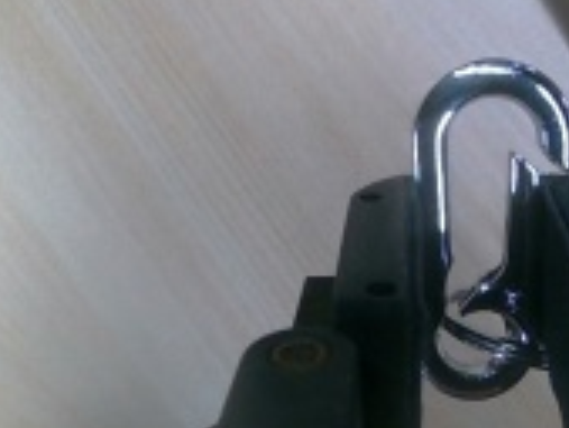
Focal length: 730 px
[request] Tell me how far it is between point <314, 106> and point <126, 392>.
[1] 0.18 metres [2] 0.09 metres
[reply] [2]
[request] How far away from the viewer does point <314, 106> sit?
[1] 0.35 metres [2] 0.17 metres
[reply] [2]
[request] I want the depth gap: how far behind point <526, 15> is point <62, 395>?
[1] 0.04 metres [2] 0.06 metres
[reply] [1]
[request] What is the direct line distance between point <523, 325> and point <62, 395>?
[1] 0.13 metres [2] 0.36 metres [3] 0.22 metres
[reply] [1]
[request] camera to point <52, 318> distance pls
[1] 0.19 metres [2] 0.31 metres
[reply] [1]
